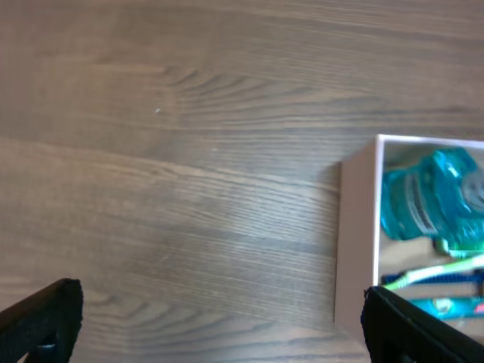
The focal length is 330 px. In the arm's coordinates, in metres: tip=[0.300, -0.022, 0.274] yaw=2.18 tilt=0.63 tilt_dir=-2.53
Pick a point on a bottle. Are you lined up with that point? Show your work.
Bottle: pixel (445, 197)
Where the gripper would land if it went straight down: (219, 254)
Gap right in the image ~ 0.173 m
Gap up in the image ~ 0.051 m
Image right, in the arm's axes = (cos(yaw), sin(yaw)) = (cos(2.18), sin(2.18)) = (-0.572, 0.820)
Image up, in the arm's axes = (-sin(yaw), cos(yaw)) = (-0.820, -0.572)
Move = gap right * image right + gap up * image up = 0.173 * (-0.572, 0.820) + 0.051 * (-0.820, -0.572) = (-0.141, 0.113) m
Target = tip + move = (0.300, -0.022) + (-0.141, 0.113) = (0.159, 0.091) m
Distance to move = sqrt((-0.141)**2 + 0.113**2) = 0.181 m
Lined up (within 0.02 m)? 0.181 >= 0.02, so no
